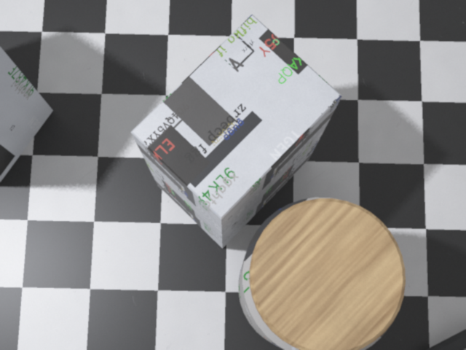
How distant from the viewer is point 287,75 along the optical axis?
386 millimetres

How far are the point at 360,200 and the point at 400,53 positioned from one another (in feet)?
0.388

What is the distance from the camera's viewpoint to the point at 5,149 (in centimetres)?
50.5

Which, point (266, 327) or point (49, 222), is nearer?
point (266, 327)

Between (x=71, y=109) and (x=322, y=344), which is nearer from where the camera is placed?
(x=322, y=344)

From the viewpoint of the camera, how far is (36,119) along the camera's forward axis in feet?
1.717

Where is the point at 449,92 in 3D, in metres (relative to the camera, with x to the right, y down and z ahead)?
(0.164, -0.062, 0.549)

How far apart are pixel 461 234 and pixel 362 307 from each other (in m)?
0.186

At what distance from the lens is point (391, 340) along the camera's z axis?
513mm

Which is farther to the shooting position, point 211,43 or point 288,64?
point 211,43

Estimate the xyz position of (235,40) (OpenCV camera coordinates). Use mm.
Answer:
(1, -72, 389)

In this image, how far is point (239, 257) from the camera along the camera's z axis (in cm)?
52.3

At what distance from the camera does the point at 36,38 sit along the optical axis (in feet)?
1.816

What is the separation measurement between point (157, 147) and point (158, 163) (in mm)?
22

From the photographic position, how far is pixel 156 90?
0.547m

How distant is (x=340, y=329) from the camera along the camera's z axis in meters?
0.370

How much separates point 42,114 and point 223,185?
210mm
